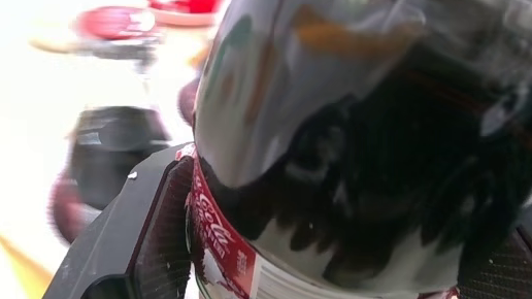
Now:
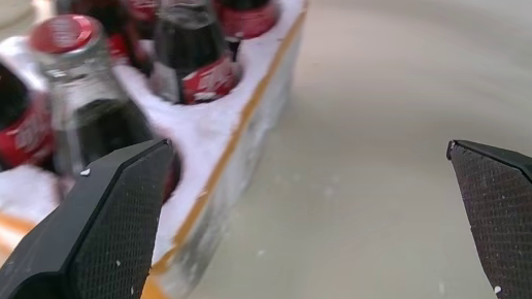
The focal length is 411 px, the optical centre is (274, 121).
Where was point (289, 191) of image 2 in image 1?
out of view
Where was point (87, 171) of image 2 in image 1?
on the gripper
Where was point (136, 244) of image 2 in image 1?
on the gripper
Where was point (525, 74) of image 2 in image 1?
out of view
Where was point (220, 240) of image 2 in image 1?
out of view
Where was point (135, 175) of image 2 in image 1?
on the gripper
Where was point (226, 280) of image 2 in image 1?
out of view
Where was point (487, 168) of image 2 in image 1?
on the gripper
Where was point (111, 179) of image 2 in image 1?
on the gripper
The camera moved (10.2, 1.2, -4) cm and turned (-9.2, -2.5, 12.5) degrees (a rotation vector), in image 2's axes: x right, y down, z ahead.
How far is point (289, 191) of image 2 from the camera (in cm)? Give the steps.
Same point in image 1: out of view, so can't triangulate
Depth by eye ≈ 32.2 cm
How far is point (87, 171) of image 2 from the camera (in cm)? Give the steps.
Same point in image 1: it moves with the camera, so can't triangulate
Depth by eye ≈ 7.6 cm
